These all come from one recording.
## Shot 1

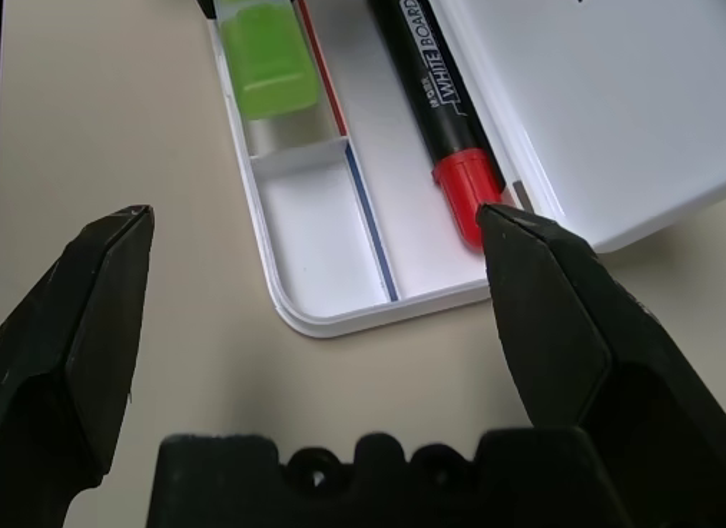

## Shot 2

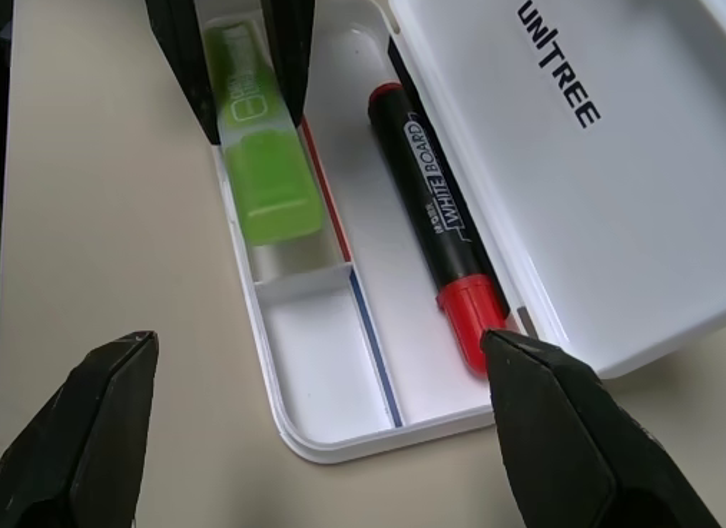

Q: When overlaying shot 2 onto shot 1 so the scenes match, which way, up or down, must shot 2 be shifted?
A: up
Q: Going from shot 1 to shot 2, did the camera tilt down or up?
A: up
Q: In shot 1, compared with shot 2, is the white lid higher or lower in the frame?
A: higher
